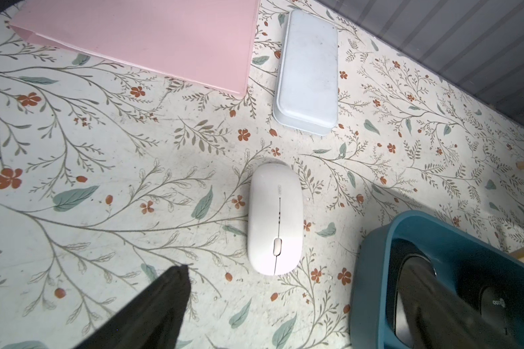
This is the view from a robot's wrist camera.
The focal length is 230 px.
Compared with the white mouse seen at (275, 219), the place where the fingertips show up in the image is lower.
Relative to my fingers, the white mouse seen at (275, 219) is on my left.
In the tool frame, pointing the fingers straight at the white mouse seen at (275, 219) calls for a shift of 1.7 cm left and 7.4 cm down.
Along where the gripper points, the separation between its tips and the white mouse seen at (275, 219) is 11.0 cm.
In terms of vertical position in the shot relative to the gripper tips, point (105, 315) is further down.
